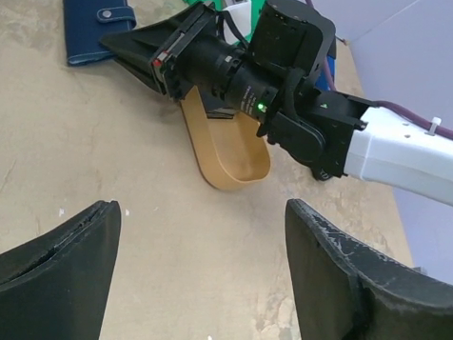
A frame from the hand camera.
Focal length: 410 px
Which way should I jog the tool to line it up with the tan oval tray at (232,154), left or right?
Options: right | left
right
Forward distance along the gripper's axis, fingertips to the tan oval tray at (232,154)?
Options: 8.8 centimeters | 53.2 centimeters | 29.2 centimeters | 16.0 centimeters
29.2 centimeters
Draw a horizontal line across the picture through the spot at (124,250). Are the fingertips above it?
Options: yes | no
yes
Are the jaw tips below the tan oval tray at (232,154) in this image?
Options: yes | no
yes
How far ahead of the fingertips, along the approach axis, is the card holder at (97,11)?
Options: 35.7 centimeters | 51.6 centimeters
35.7 centimeters
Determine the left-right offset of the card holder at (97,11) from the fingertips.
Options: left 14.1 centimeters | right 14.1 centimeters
left 14.1 centimeters
